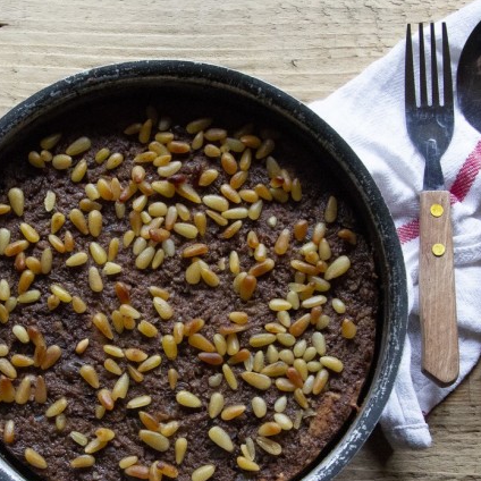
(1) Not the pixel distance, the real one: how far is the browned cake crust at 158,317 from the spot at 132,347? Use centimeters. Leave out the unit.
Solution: 2.1
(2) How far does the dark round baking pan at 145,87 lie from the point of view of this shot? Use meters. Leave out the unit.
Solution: 0.568
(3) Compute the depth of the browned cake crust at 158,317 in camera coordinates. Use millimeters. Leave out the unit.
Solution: 561
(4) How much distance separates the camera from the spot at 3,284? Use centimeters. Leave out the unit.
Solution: 55.9
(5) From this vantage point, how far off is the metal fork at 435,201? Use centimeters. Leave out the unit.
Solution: 58.7
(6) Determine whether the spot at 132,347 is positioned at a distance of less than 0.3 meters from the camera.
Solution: No.
